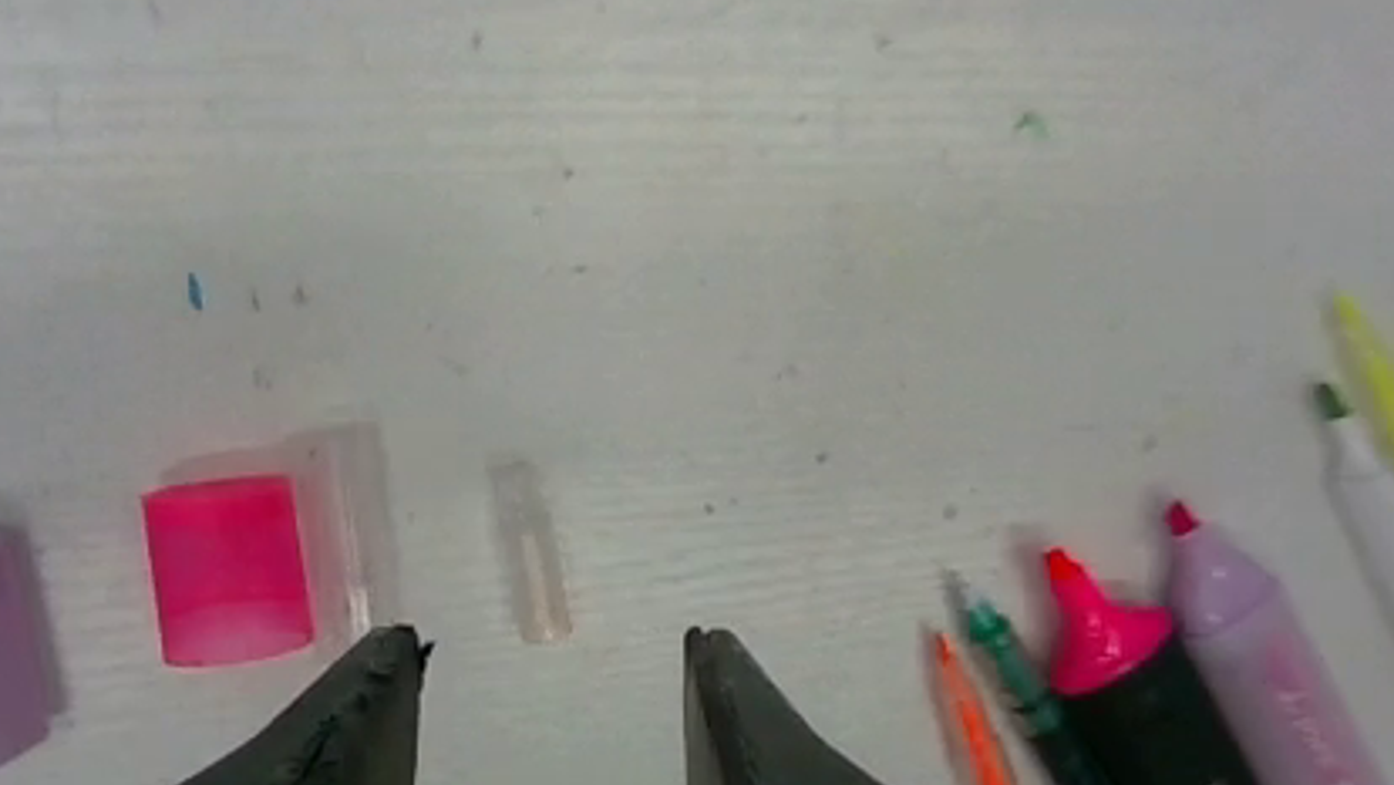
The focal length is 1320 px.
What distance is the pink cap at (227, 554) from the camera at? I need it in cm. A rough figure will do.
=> 23 centimeters
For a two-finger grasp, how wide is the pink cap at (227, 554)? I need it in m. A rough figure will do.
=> 0.03 meters
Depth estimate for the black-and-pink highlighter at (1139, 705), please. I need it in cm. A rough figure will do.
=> 26 centimeters
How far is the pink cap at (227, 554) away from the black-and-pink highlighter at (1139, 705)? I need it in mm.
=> 176 millimeters
